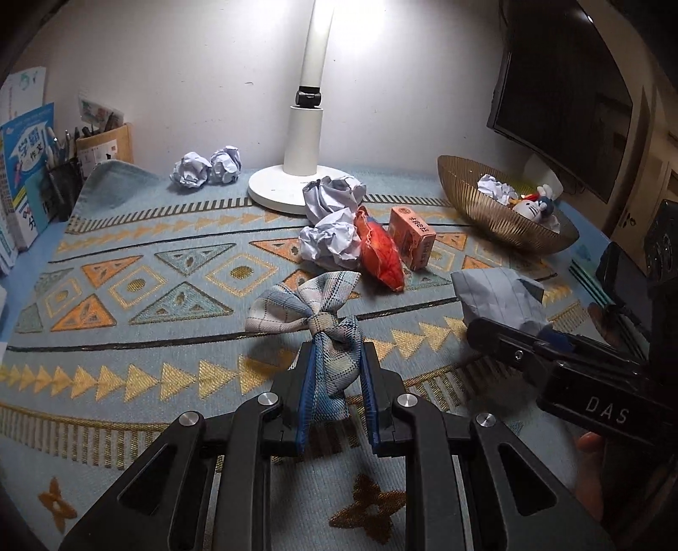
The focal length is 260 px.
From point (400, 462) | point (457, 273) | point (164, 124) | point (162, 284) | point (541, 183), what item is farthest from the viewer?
point (541, 183)

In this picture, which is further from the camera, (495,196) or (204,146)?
(204,146)

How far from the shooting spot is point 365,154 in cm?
42.5

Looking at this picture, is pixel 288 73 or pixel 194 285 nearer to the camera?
pixel 194 285

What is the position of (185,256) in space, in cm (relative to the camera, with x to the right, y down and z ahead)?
(-14.1, -2.5, 21.5)

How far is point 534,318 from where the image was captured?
0.391ft

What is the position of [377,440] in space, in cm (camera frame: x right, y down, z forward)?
(1.2, 4.6, 6.6)

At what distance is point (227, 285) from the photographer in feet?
0.643

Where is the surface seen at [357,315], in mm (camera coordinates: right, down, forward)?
(16, 24, 193)

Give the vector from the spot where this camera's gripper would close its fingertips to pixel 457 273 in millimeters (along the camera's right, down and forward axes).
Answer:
(79, -41, 24)

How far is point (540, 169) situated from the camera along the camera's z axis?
44.8 cm

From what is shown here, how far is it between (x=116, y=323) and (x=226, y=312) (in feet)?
0.312

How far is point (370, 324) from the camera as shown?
0.189 meters

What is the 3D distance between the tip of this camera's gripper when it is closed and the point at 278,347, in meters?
0.049

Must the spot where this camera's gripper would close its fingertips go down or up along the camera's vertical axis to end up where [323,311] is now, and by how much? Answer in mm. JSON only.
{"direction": "up", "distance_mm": 21}

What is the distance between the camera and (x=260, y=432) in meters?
0.064

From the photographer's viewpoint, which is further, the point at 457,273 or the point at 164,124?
the point at 164,124

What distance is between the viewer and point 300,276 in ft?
0.708

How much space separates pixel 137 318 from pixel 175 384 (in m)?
0.070

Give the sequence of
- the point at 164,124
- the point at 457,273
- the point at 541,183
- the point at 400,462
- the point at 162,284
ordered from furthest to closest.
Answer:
the point at 541,183
the point at 164,124
the point at 162,284
the point at 457,273
the point at 400,462

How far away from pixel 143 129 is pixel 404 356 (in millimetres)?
466

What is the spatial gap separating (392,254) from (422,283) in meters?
0.046

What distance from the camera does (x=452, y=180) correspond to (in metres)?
0.302

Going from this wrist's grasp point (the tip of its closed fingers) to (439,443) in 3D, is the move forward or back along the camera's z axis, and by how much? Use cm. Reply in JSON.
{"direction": "back", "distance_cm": 7.4}

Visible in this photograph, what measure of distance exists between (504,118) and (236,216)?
0.464 meters

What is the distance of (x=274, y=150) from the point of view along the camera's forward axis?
377 millimetres

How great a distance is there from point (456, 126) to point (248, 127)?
0.401 metres
